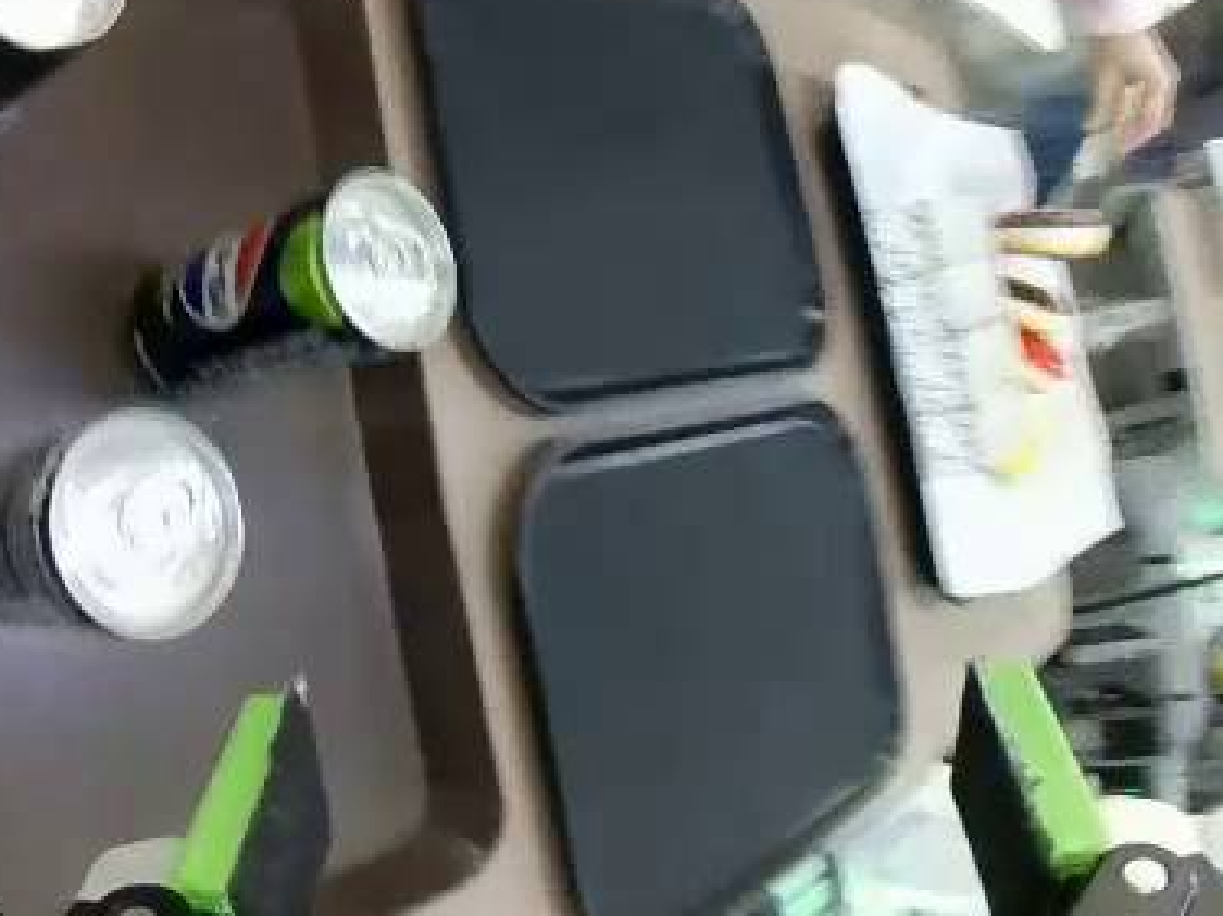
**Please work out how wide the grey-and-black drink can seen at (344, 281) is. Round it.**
4 cm

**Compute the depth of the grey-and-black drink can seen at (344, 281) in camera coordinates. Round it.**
33 cm

